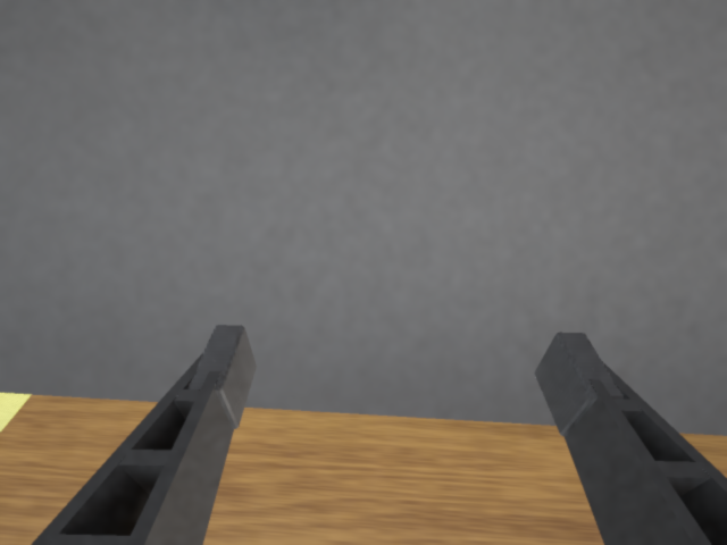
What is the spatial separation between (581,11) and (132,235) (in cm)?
21.9

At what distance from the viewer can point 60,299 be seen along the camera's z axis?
224mm

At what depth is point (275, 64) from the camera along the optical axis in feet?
0.424

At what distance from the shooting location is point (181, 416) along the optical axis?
0.271 ft

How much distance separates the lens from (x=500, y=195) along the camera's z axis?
0.160 m

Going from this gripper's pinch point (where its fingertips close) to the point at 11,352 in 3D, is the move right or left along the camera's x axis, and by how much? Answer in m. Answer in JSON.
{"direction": "left", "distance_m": 0.283}

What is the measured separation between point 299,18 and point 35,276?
0.718 feet

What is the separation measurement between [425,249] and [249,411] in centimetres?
40.4

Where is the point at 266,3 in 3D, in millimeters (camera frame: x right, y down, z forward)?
(-33, -91, 117)

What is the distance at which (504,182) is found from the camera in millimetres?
155

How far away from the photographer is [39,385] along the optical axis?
30.2cm

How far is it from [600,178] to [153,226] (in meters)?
0.216

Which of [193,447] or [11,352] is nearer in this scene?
[193,447]

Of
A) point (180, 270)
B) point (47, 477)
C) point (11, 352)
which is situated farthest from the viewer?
point (47, 477)

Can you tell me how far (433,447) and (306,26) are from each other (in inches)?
18.11

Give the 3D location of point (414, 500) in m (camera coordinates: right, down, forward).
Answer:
(0.058, 0.262, 0.400)

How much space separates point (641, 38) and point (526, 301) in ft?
0.422

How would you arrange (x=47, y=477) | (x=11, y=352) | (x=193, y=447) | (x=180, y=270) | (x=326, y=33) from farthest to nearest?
(x=47, y=477), (x=11, y=352), (x=180, y=270), (x=326, y=33), (x=193, y=447)

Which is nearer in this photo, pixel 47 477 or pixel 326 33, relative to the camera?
pixel 326 33

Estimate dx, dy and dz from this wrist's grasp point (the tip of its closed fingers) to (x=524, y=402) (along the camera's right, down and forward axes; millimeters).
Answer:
(118, 80, 173)

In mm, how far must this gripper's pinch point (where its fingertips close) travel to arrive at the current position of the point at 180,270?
154

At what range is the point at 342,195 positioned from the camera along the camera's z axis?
164 mm

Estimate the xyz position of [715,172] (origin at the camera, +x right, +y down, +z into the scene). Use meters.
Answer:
(0.148, -0.042, 0.147)

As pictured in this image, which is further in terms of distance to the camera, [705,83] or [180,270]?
[180,270]

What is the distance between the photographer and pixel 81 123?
0.148 m

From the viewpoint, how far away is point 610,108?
0.436ft

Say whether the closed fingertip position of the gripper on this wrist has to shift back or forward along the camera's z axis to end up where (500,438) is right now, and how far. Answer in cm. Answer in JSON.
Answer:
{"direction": "forward", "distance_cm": 34.9}
